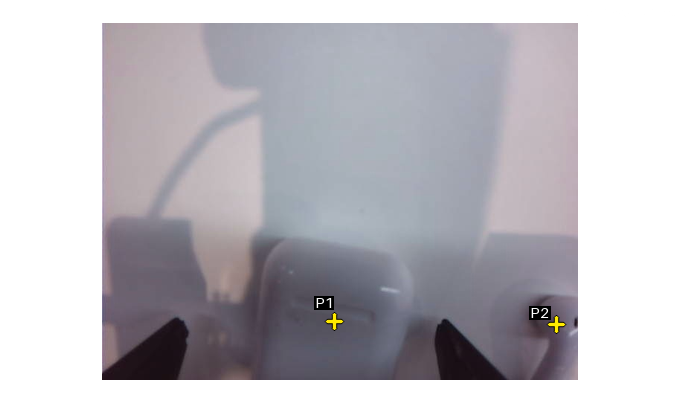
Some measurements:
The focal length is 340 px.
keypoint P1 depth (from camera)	9 cm
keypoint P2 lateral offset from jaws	right: 7 cm
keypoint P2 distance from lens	10 cm
